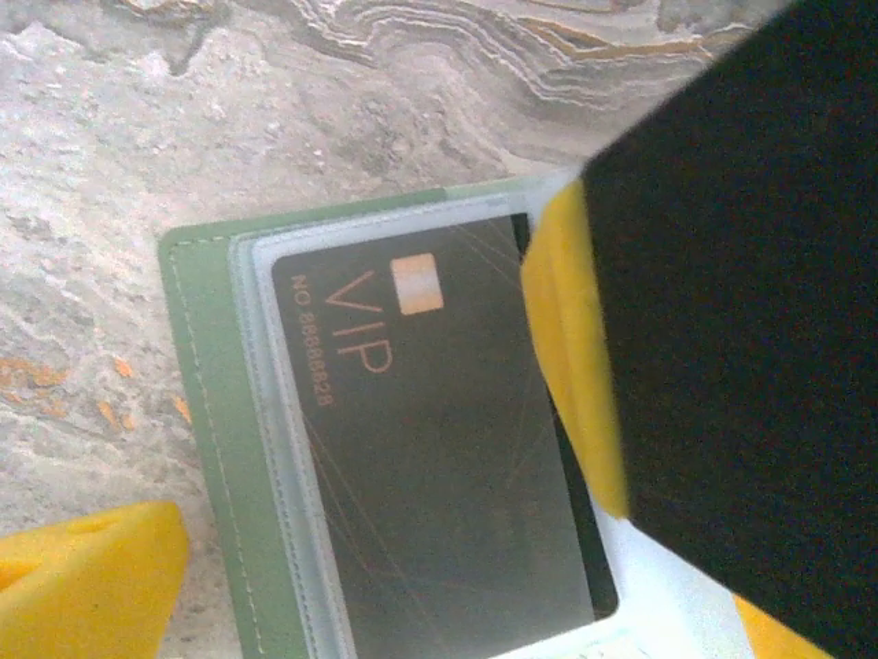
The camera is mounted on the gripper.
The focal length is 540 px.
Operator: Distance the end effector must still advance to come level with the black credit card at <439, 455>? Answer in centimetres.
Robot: 1.5
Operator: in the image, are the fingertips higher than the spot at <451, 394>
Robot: no
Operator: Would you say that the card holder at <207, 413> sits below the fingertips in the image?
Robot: no
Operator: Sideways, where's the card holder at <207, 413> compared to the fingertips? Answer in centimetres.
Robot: left: 5.0
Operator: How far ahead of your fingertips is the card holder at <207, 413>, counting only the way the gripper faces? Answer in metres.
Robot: 0.021
